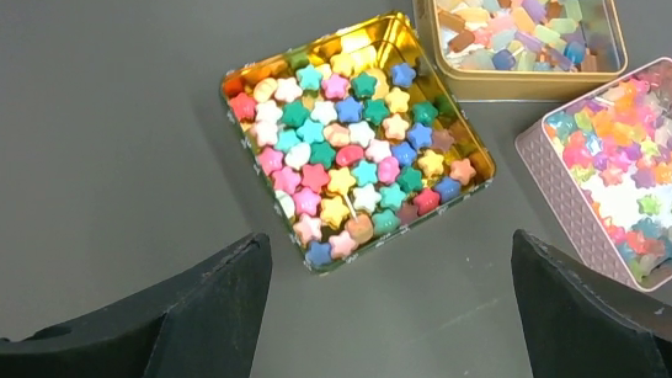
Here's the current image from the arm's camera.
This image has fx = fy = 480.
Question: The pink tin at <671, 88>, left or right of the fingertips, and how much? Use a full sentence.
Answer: Seen from the wrist camera, the pink tin at <671, 88> is offset from the fingertips by 28.0 cm to the right.

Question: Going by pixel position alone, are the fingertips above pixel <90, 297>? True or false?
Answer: True.

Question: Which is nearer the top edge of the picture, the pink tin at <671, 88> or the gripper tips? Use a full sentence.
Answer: The pink tin at <671, 88> is nearer the top of the picture than the gripper tips.

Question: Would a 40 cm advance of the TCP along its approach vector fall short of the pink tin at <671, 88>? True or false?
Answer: false

